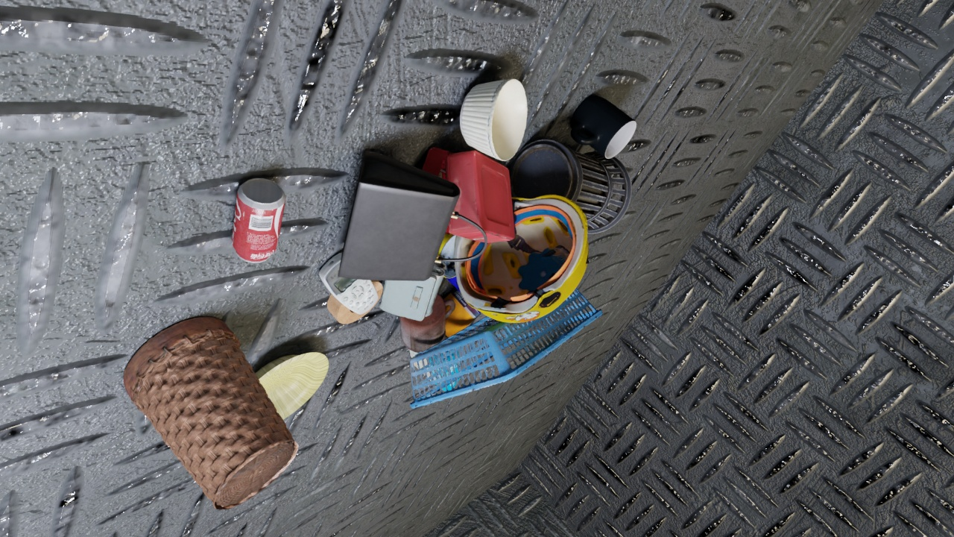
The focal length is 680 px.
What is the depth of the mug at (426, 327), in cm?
132.5
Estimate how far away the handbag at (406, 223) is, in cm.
96.0
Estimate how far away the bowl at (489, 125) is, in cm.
98.7
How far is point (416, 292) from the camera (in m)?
1.143
